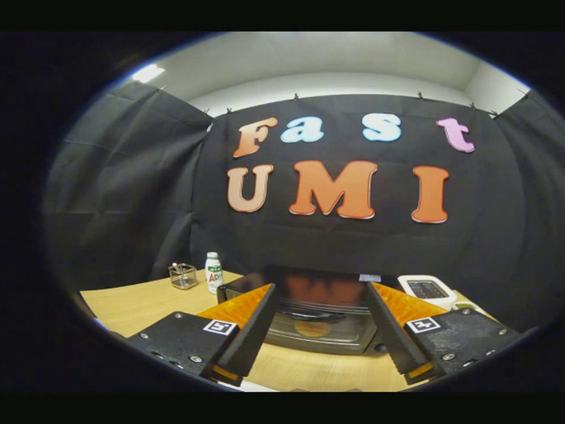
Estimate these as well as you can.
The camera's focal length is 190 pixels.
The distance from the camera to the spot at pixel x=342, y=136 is 0.765 metres.
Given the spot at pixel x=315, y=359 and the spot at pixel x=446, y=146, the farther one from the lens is the spot at pixel x=446, y=146.
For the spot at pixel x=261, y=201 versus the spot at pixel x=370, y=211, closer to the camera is the spot at pixel x=370, y=211.
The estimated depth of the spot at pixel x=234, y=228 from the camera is 1.016 metres.
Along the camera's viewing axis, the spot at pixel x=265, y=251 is 0.928 metres out.
